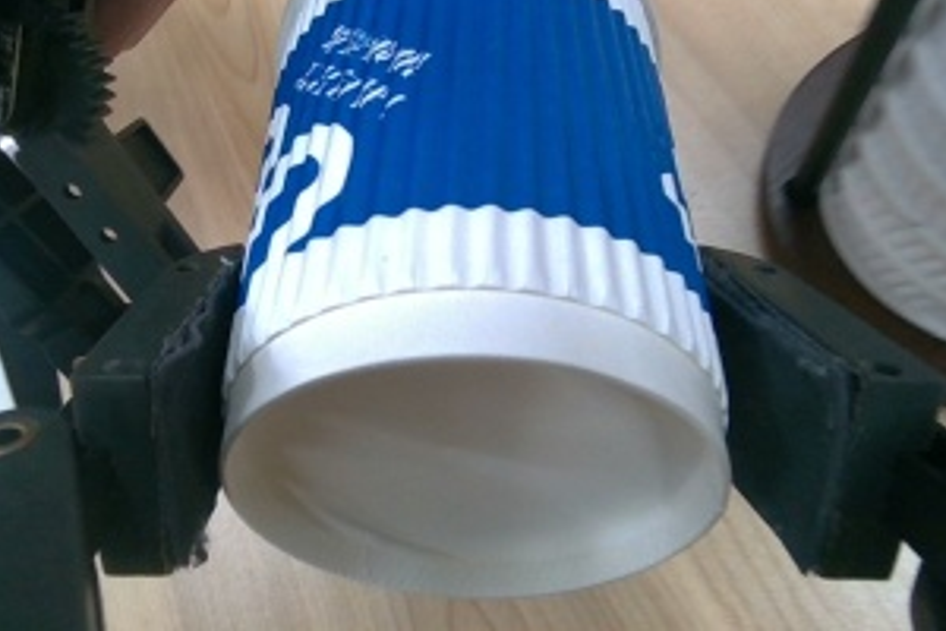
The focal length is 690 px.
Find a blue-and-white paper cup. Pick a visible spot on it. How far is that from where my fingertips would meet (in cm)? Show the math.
Where the fingertips would meet: at (462, 304), depth ~ 11.2 cm
Blue-and-white paper cup: at (477, 430), depth ~ 7.5 cm
Forward = object depth - fingertip depth = 7.5 - 11.2 = -3.7 cm
Right of the fingertips ~ -0.1 cm
Down from the fingertips ~ 1.1 cm
Distance = sqrt(forward**2 + right**2 + down**2) = sqrt((-3.7)**2 + (-0.1)**2 + 1.1**2) = 3.9 cm
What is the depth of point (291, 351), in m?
0.068
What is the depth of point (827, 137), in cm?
14.5
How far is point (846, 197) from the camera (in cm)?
15.1
